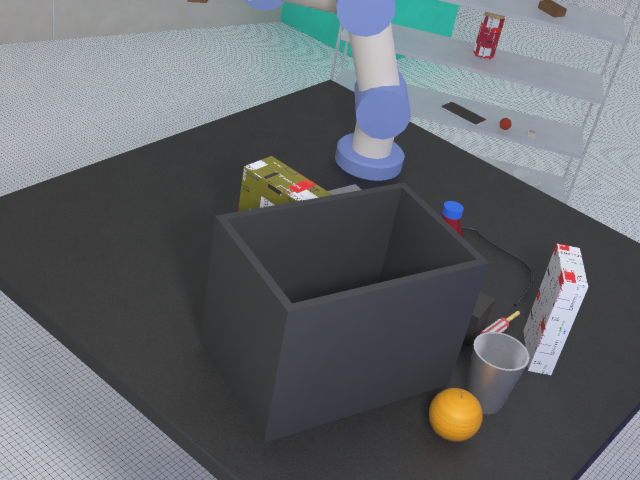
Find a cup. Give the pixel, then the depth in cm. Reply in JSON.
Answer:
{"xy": [490, 377], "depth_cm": 122.8}

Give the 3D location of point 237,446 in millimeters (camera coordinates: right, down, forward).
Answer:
(-104, 261, 1156)

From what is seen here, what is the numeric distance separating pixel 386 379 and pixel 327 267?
195mm

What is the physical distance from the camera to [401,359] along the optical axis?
3.989 feet

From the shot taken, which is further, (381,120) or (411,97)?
(411,97)

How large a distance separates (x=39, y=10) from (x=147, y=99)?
1.915 feet

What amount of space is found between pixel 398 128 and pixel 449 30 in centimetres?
253.4

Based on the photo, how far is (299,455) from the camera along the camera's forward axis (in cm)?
116.1

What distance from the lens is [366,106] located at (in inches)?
65.42

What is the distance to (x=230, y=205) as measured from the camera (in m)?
1.60

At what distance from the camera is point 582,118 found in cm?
368.2

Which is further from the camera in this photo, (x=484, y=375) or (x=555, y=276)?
(x=555, y=276)

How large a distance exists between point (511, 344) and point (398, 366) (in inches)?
6.75

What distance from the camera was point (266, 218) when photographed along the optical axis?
1208 millimetres

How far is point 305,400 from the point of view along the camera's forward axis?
1.16 meters

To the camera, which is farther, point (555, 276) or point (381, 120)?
point (381, 120)

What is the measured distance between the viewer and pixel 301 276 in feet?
4.30

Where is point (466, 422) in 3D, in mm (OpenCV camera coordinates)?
(190, 236, 1185)
